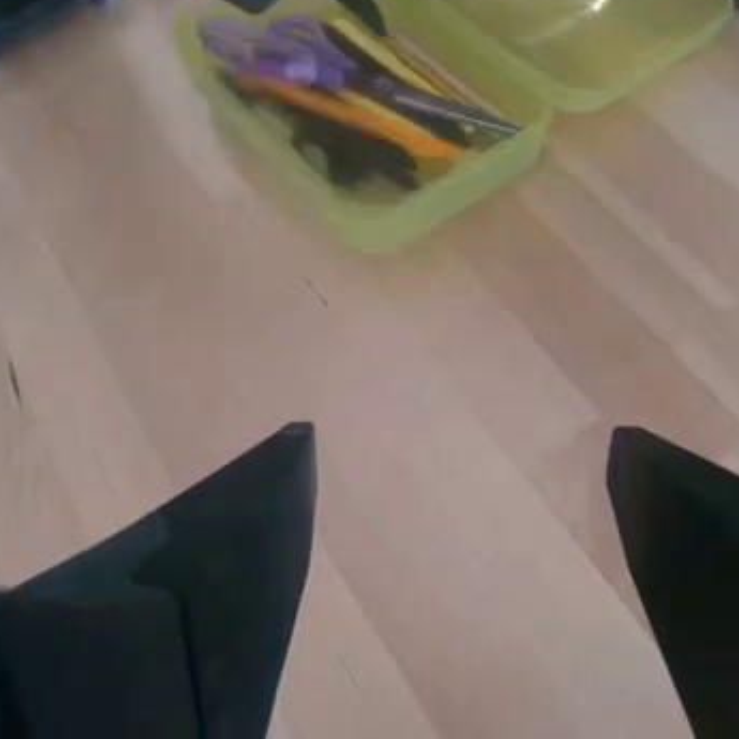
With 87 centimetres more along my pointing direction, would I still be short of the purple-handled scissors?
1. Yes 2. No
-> 2. No
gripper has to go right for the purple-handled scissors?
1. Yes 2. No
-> 2. No
